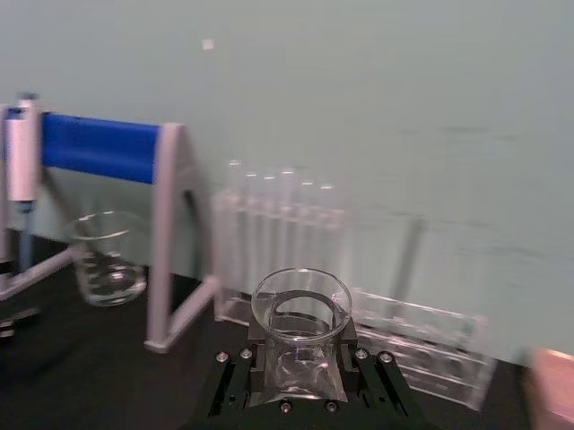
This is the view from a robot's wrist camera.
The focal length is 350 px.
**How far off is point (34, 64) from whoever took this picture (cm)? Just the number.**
54.0

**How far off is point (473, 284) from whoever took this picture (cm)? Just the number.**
42.9

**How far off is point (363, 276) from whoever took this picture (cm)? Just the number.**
47.8

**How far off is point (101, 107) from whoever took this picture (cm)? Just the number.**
52.8

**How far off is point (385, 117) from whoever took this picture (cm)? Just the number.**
39.3

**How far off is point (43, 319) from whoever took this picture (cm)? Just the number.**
48.1

